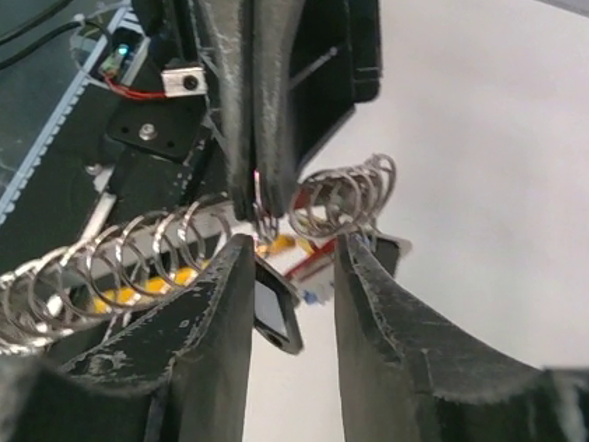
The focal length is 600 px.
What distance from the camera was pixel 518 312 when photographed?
49.4cm

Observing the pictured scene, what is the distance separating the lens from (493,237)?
1.708 feet

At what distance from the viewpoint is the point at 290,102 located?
0.548 ft

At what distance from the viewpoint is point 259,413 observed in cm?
43.2

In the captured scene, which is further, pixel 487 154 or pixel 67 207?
pixel 487 154

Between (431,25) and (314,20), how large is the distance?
0.470 meters

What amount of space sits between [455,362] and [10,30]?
0.568 m

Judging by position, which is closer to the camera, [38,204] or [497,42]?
[38,204]

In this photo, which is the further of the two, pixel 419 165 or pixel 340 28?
pixel 419 165

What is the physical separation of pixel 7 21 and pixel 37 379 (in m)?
0.592

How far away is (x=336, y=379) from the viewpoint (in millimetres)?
449

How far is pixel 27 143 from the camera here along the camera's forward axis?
488 mm

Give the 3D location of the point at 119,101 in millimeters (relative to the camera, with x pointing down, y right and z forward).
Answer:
(-104, -151, 516)

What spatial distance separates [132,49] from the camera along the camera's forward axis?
1.783 feet

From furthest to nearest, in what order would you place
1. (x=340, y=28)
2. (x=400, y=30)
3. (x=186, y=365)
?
(x=400, y=30)
(x=340, y=28)
(x=186, y=365)

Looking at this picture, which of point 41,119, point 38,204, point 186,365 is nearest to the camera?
point 186,365

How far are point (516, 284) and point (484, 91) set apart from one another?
201 millimetres

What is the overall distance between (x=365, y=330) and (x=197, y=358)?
2.6cm

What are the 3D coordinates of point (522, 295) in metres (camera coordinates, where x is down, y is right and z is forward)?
(0.061, 0.189, 0.500)

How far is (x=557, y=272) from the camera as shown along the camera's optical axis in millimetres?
515

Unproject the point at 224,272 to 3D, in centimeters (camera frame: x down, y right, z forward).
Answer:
(1.0, -1.3, 11.6)

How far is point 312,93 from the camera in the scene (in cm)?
19.6

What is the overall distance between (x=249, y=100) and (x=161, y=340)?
83 mm
